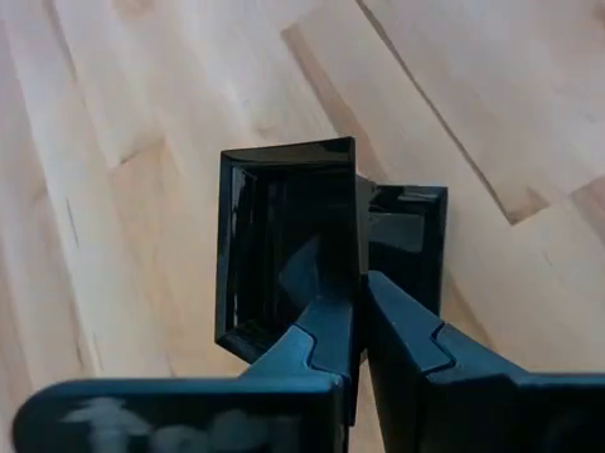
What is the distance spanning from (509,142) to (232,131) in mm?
141

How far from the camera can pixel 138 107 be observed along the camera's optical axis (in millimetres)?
257

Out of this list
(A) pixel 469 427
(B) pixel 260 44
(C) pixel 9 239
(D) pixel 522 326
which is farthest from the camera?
(C) pixel 9 239

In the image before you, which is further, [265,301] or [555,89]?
[555,89]

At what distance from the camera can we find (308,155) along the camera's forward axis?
112 mm

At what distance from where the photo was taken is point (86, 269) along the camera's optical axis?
246 millimetres

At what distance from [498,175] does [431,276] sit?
5.7 cm

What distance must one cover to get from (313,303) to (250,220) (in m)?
0.054

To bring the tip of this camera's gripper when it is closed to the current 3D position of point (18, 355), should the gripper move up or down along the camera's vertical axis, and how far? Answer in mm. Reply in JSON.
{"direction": "down", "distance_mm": 59}

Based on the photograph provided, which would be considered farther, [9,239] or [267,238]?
[9,239]

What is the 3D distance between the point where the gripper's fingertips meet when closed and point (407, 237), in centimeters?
5.8

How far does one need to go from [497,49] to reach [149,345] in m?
0.226

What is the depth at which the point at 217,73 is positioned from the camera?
0.788ft

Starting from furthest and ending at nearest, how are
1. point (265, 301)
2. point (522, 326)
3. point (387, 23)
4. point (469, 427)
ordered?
point (387, 23)
point (522, 326)
point (265, 301)
point (469, 427)

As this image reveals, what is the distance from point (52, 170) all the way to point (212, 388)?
11.33 inches

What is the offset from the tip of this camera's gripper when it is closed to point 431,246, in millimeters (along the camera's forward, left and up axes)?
(49, -34, 10)

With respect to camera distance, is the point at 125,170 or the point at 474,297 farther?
the point at 125,170

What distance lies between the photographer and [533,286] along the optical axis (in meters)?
0.160

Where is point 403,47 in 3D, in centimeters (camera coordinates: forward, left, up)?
(20.1, -5.1, 9.0)

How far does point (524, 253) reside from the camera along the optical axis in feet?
0.536

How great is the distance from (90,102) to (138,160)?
0.063 meters

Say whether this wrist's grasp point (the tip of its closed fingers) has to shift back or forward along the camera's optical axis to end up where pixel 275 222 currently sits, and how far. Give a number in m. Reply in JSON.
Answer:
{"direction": "forward", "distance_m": 0.025}

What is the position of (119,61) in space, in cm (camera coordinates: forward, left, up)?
(27.2, 11.9, 10.8)

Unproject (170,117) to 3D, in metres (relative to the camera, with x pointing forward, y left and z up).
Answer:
(0.246, 0.077, 0.064)

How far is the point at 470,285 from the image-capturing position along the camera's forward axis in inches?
6.64

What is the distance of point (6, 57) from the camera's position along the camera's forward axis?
316mm

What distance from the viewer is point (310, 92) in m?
0.215
